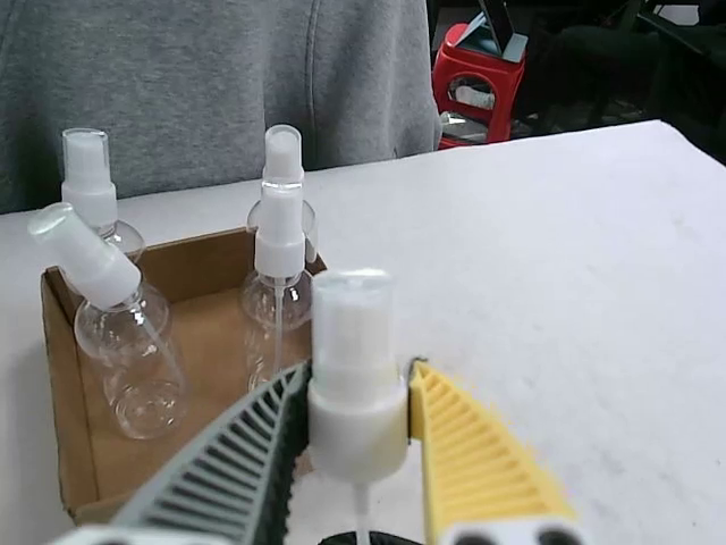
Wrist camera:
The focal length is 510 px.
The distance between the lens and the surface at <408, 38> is 48.6 cm.
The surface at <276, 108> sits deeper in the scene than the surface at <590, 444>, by 15.7 cm.
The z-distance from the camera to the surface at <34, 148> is 41.5 cm.
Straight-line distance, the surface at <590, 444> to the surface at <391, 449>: 23.9 cm.
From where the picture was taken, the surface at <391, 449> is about 11.5 cm away.
